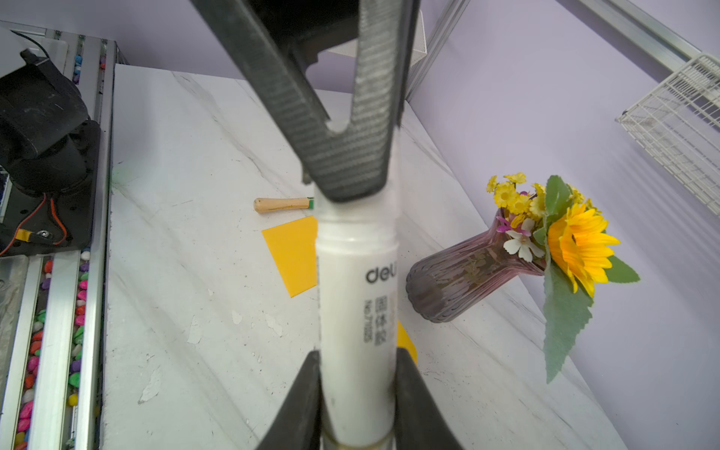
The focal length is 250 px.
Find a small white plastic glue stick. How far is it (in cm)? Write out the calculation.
Pixel: (356, 246)
Endpoints: (318, 289), (397, 288)
Size in the image = √((397 − 318)² + (289 − 288)²) = 79 px
True size ≈ 2.3 cm
Depth = focal length × true size / size in the image = 250 × 2.3 / 79 = 7.3 cm
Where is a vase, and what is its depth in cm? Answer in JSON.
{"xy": [456, 277], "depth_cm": 35.7}
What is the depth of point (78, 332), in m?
0.269
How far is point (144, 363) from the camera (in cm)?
27.2
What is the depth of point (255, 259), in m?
0.374
